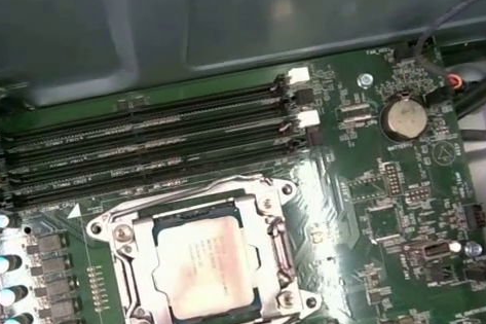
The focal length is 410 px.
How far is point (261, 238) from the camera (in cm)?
19.2
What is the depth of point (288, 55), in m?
0.198
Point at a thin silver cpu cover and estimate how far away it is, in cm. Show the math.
Pixel: (203, 259)
Endpoints: (118, 284), (290, 248)
Size in pixels = √((290 − 118)² + (284 − 248)²) = 176 px
True size ≈ 8.3 cm
Depth = focal length × true size ÷ size in pixels = 410 × 8.3 ÷ 176 = 19.3 cm
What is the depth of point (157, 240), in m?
0.190
